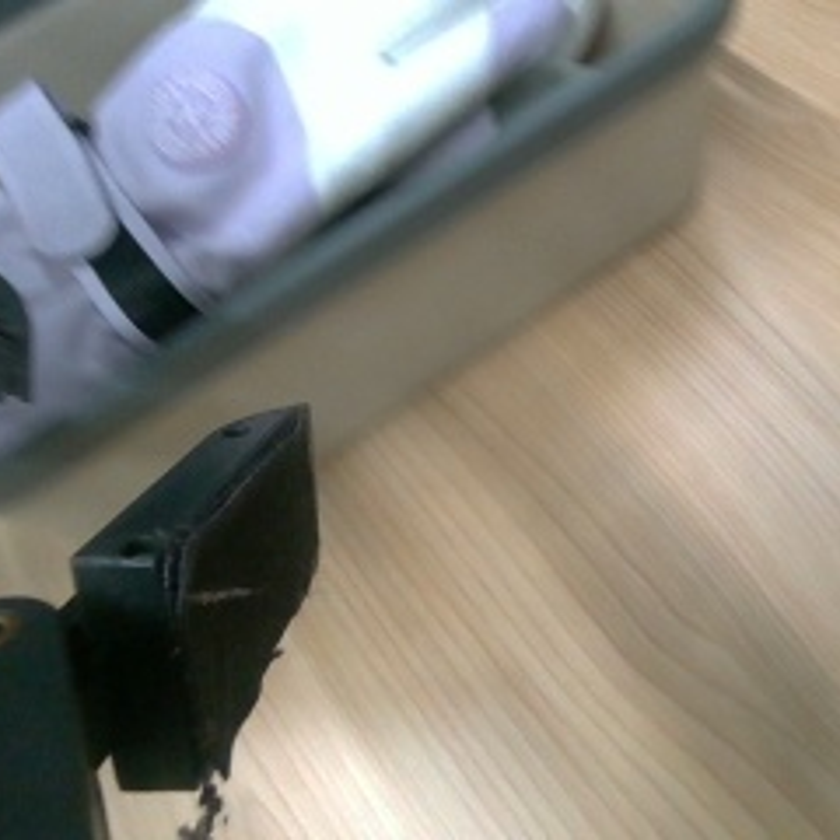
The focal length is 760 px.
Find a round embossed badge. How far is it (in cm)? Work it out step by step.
Pixel: (197, 127)
Edges: (199, 71), (199, 162)
Size in pixels = 162 - 71 = 91 px
Real size: about 2.9 cm
Distance from the camera = focal length * real size / size in pixels = 760 * 2.9 / 91 = 24.2 cm
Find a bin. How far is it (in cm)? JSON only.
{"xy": [418, 278], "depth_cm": 20.9}
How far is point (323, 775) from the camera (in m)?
0.215
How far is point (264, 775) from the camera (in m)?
0.218
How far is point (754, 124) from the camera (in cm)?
28.8
